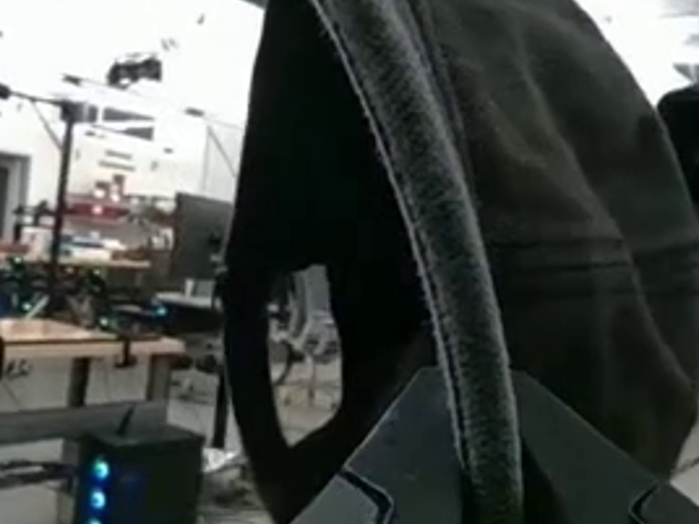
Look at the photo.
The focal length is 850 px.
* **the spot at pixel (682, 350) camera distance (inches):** 5.8
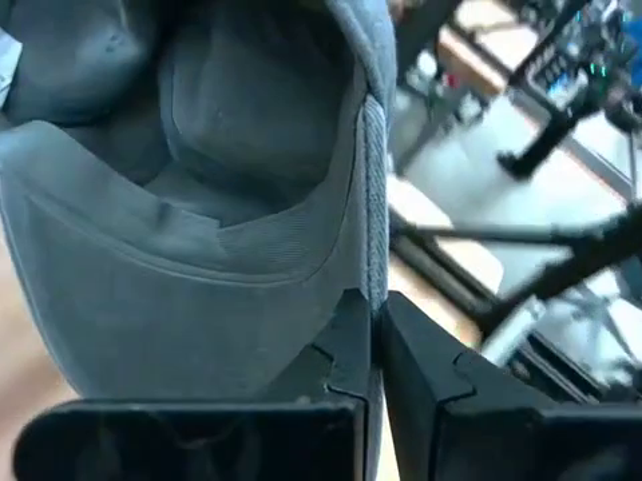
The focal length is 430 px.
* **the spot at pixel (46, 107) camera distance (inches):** 6.9
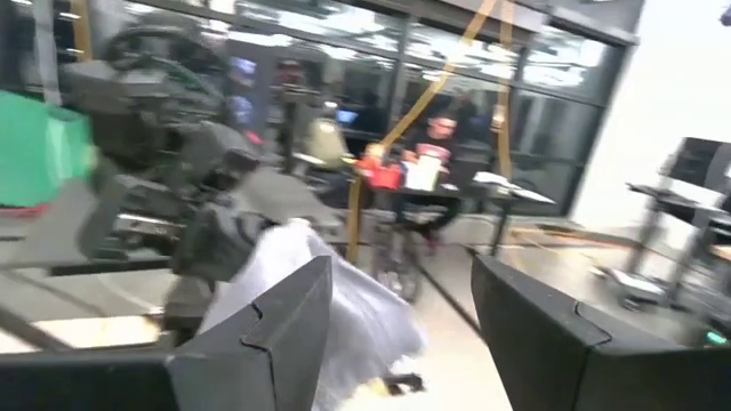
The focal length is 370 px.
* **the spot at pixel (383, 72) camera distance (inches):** 152.3
